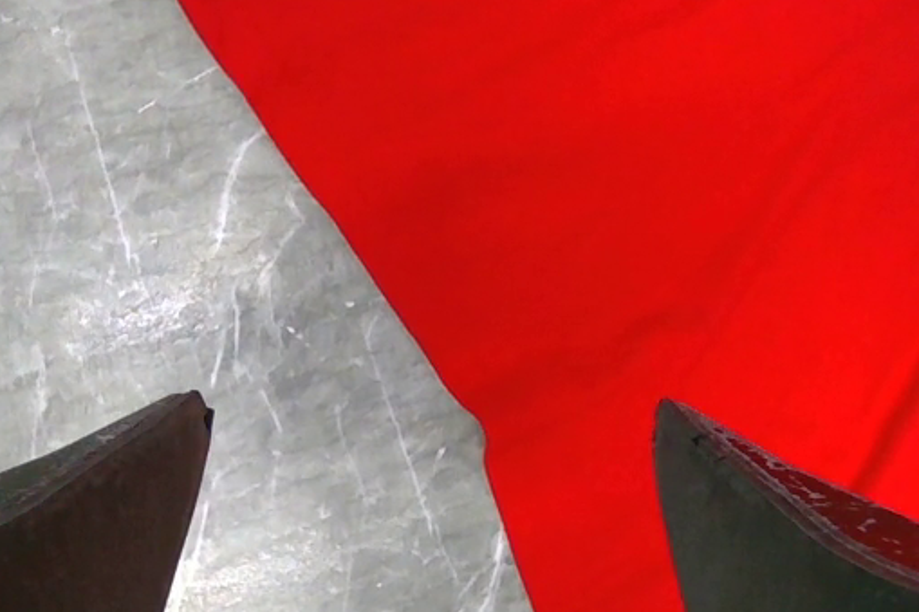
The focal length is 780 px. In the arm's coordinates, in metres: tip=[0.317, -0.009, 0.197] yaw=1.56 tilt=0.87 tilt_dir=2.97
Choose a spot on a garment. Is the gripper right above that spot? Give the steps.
Garment: at (728, 161)
Where the gripper would land: (361, 352)
Offset right in the image ≈ 0.164 m
Offset up in the image ≈ 0.088 m
Image right, in the arm's axes = (cos(yaw), sin(yaw)) = (cos(1.56), sin(1.56)) = (0.011, 1.000)
Image up, in the arm's axes = (-sin(yaw), cos(yaw)) = (-1.000, 0.011)
Move = offset right · image right + offset up · image up = 0.164 · (0.011, 1.000) + 0.088 · (-1.000, 0.011) = (-0.086, 0.165) m
Goal = tip + move = (0.317, -0.009) + (-0.086, 0.165) = (0.231, 0.156) m
Distance to move = √((-0.086)² + 0.165²) = 0.186 m
Lined up (within 0.02 m)? 0.186 ≥ 0.02, so no
